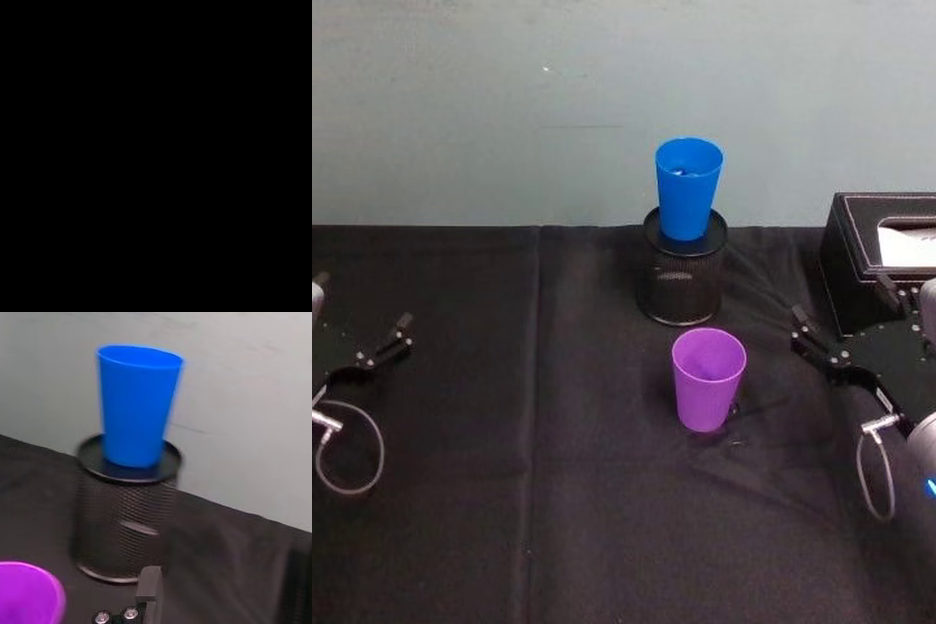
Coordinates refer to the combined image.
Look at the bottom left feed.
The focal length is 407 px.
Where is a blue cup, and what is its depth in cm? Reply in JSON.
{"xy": [136, 407], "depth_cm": 28.2}
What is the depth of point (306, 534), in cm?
43.5
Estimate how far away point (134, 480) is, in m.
0.286
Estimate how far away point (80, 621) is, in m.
0.289
